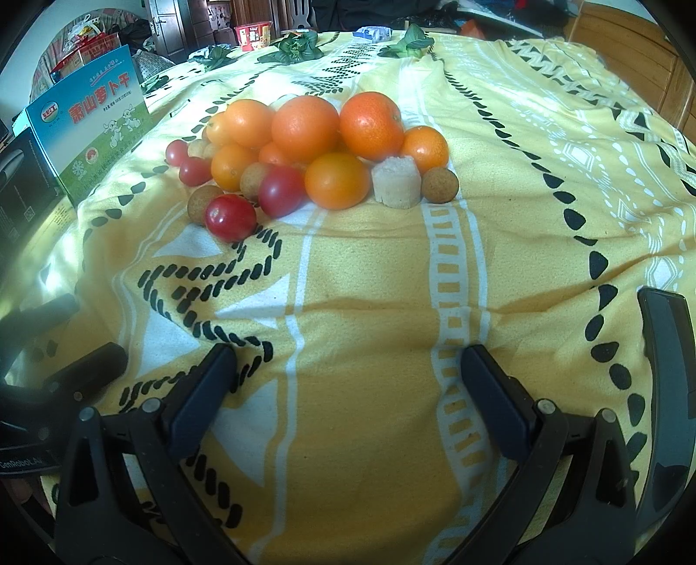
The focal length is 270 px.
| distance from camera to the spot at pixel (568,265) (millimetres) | 97 |
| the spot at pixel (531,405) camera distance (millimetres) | 62 |
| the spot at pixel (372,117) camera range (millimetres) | 132 |
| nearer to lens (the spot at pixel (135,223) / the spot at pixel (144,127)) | spot at pixel (135,223) |
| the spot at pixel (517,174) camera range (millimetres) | 141 |
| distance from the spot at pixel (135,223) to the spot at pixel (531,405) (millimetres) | 244 |
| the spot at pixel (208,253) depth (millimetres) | 132 |
